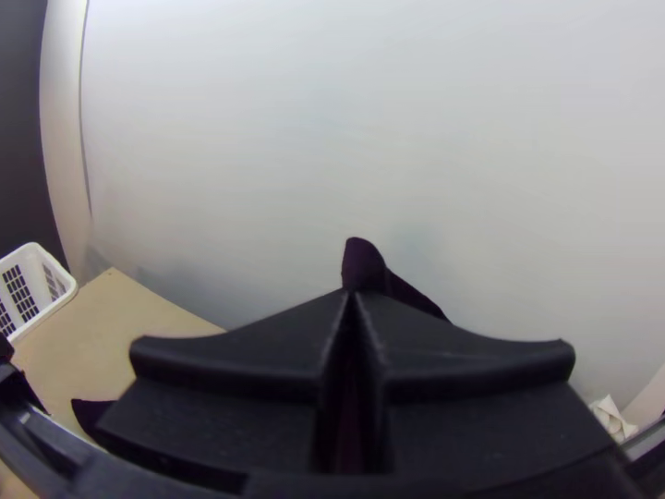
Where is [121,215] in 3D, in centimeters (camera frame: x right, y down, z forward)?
(-66.0, -8.3, 82.7)

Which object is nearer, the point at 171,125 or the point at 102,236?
the point at 171,125

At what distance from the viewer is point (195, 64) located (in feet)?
1.728

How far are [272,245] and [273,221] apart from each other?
5.5 cm

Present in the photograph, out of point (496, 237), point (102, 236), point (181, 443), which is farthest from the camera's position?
point (102, 236)

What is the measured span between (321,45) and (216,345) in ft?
1.704

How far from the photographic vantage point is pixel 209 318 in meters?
0.849

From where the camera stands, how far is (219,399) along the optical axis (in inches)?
1.61

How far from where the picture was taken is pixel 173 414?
0.036 metres

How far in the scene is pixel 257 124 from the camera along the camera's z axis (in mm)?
541

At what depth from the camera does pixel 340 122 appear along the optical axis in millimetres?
489

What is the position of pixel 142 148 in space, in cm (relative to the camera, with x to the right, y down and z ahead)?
(-49.2, -24.1, 67.8)

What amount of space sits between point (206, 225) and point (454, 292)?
21.74 inches

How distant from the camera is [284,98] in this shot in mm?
501

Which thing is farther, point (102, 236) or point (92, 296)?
point (102, 236)

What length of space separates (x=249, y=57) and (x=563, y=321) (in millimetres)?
793

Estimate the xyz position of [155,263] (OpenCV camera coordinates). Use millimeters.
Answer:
(-529, 56, 845)

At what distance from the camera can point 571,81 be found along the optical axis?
0.327 meters

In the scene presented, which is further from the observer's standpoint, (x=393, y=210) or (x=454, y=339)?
(x=393, y=210)

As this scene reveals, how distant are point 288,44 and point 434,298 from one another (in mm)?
531

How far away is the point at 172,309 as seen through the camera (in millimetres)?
657

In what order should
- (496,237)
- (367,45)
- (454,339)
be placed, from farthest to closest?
(496,237)
(367,45)
(454,339)

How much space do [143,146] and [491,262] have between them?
0.828 meters
